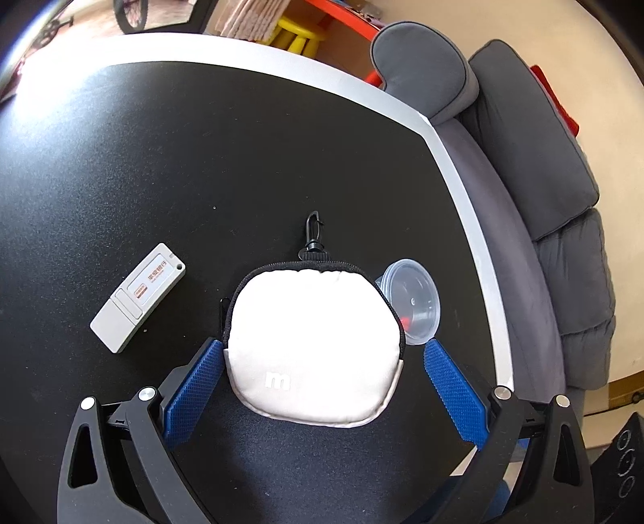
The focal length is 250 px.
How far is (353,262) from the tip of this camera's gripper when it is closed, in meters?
0.065

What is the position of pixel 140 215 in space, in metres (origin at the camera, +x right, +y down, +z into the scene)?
(-0.102, -0.032, 0.107)

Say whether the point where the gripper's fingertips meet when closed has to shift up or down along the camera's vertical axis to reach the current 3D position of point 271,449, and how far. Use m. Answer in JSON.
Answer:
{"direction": "down", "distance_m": 0.061}

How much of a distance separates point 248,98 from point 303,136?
0.210 ft

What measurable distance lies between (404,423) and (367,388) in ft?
0.316

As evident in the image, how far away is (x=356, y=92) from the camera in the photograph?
27.7cm

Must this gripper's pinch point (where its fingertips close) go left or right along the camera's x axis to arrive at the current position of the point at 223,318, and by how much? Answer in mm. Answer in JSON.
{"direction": "left", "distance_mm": 52}

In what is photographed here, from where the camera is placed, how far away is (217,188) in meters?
0.136

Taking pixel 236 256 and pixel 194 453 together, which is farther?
pixel 236 256

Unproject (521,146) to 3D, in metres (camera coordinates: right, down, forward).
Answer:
(0.739, -0.479, 0.621)

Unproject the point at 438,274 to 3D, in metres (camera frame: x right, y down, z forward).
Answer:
(0.115, 0.001, 0.232)

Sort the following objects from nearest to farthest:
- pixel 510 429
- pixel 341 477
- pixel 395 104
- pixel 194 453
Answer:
pixel 510 429
pixel 194 453
pixel 341 477
pixel 395 104

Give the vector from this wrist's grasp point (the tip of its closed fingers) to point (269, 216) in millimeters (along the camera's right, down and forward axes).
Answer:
(-35, -71, 20)

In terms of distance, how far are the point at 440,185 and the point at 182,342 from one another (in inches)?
13.55

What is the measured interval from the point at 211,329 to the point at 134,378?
1.96 inches

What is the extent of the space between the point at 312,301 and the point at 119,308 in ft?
0.299

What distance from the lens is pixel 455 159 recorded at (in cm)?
43.6

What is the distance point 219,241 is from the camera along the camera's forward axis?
0.423 feet

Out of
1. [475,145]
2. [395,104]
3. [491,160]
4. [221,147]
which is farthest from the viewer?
[491,160]

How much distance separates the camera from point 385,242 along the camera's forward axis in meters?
0.201

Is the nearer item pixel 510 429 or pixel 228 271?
pixel 510 429

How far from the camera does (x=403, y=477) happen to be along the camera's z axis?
140 mm

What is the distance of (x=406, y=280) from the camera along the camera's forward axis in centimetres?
16.3

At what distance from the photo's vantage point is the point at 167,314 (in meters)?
0.103

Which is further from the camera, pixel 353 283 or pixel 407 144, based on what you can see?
pixel 407 144

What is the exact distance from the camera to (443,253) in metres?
0.249

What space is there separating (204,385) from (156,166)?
0.423 feet
